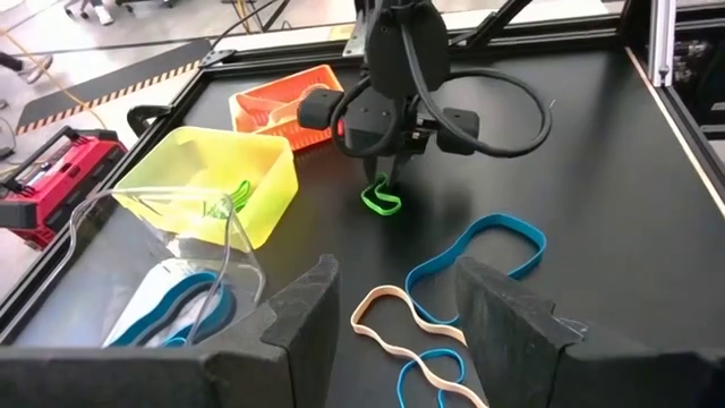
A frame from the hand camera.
<question>Measure how far the spot at (538,364) and the orange bin @ (283,104) are from each other. (in centimeters) Answer in JSON.</question>
<answer>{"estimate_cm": 51.9}</answer>
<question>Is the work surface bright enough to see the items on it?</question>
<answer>Yes, the scene is well lit and the items on the surface are easy to see.</answer>
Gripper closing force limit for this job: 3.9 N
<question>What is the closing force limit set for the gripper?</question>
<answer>3.9 N</answer>
<question>So how far away from us is the spot at (702,162) in this picture? (in centimeters) Answer in JSON.</question>
<answer>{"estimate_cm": 38.1}</answer>
<question>Given 17 cm, is the spot at (352,307) nearer the camera than that? Answer in JSON.</question>
<answer>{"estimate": false}</answer>
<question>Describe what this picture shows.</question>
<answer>Robot grippers work over a black table with colourful stretchy bands lying on it and open containers along the left side.</answer>
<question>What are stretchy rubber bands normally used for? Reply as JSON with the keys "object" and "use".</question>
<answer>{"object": "rubber band", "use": "holding items together"}</answer>
<question>does the spot at (538,364) exceed 4 cm in distance from the camera
Answer in JSON.</question>
<answer>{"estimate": true}</answer>
